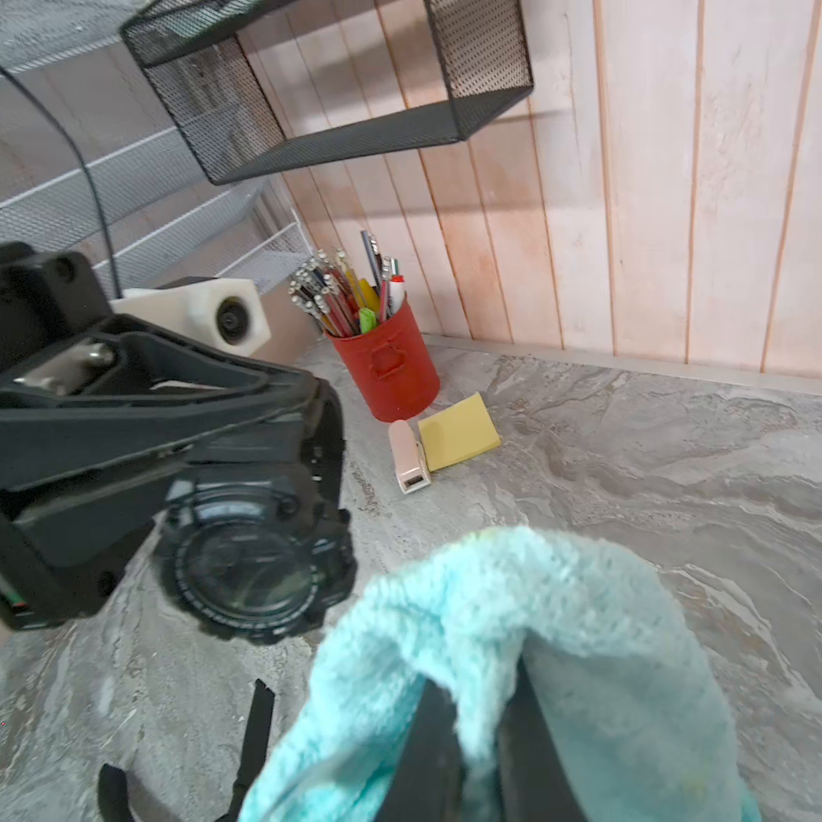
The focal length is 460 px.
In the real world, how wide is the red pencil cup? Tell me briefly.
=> Somewhere near 3.4 in.
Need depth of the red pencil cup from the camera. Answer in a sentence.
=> The depth is 19.3 in.
